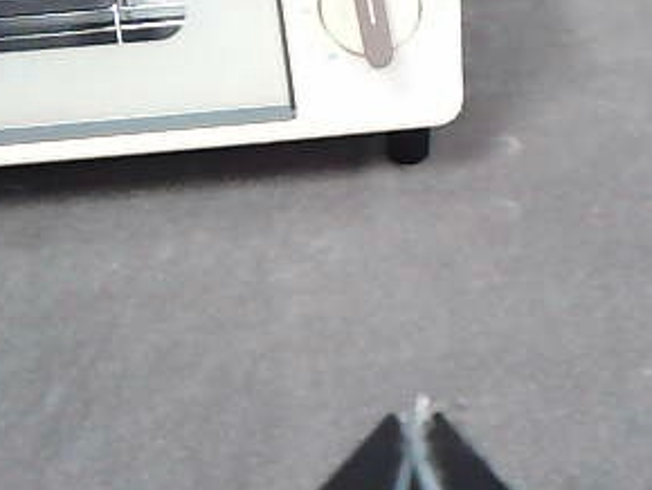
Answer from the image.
Find the depth of the point at (x=214, y=369).
Answer:
Roughly 0.325 meters from the viewpoint.
How much further from the camera does the point at (x=237, y=228) appear to be than the point at (x=255, y=383)?
Answer:
By about 0.075 meters.
Guess how far the point at (x=212, y=387) is from the lens.
Answer:
That's 0.318 meters.
Which is farther away in this picture, the point at (x=444, y=203) or the point at (x=176, y=394)?
Answer:
The point at (x=444, y=203), by depth.
Find the depth of the point at (x=129, y=230).
Answer:
About 0.396 meters.
How distant is the point at (x=129, y=230) from the point at (x=214, y=369)?
Answer:
I get 0.093 meters.
Using depth, how far is the point at (x=444, y=203) from the point at (x=237, y=228)?
Answer:
Around 0.081 meters, point to point.
